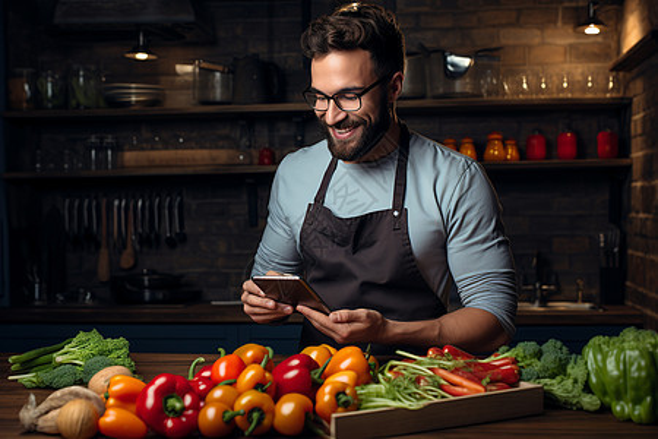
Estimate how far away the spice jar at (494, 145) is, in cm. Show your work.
Endpoints: (494, 131), (494, 161)
Physical size ≈ 16.9 cm
Apparent size = 161 − 131 = 30 px
Focal length ≈ 720 px
Depth = focal length × physical size / apparent size = 720 × 16.9 / 30 = 405.6 cm
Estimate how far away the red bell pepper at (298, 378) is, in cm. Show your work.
Endpoints: (273, 369), (317, 369)
Physical size ≈ 8.4 cm
Apparent size = 317 − 273 = 44 px
Depth = focal length × physical size / apparent size = 720 × 8.4 / 44 = 137.5 cm
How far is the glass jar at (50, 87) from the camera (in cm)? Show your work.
Endpoints: (50, 70), (50, 109)
Physical size ≈ 23.4 cm
Apparent size = 109 − 70 = 39 px
Depth = focal length × physical size / apparent size = 720 × 23.4 / 39 = 432.0 cm
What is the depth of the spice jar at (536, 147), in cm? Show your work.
Endpoints: (536, 130), (536, 160)
Physical size ≈ 17.1 cm
Apparent size = 160 − 130 = 30 px
Depth = focal length × physical size / apparent size = 720 × 17.1 / 30 = 410.4 cm
